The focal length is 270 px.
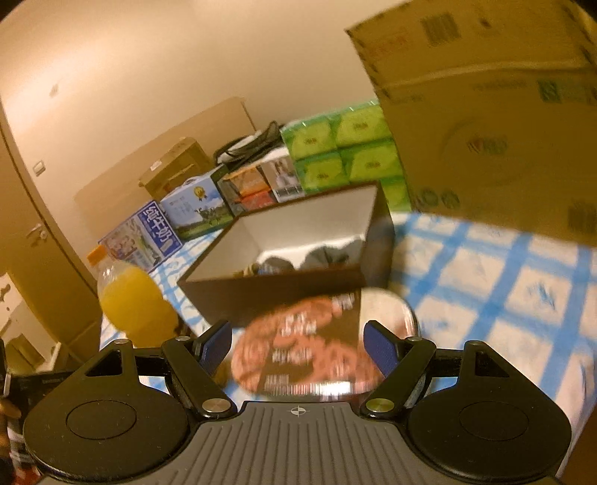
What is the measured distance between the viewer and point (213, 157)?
1.732 m

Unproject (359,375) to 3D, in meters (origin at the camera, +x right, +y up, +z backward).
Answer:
(0.056, -0.105, -0.229)

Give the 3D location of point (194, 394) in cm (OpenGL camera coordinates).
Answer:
(-2.6, -3.4, -6.1)

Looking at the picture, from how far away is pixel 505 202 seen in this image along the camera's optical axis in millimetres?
356

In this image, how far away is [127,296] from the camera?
0.304 metres

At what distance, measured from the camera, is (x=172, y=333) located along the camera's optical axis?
1.121ft

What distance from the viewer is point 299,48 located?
1.125m

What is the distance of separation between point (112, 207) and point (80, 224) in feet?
0.928

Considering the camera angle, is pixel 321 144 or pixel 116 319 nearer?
pixel 116 319

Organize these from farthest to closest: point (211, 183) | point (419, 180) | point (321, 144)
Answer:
1. point (211, 183)
2. point (321, 144)
3. point (419, 180)

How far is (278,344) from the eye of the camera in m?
0.301

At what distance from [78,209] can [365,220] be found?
1795mm

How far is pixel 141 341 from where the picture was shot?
320 millimetres

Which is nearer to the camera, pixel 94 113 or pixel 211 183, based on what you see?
pixel 211 183

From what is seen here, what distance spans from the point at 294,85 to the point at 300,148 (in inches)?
39.06

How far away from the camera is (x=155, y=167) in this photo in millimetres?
1461

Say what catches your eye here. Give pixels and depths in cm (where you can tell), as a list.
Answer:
- brown box (298, 291): 36.1 cm
- round lidded bowl (309, 354): 27.4 cm
- grey cloth (328, 254)

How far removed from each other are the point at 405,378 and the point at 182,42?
2.278 meters
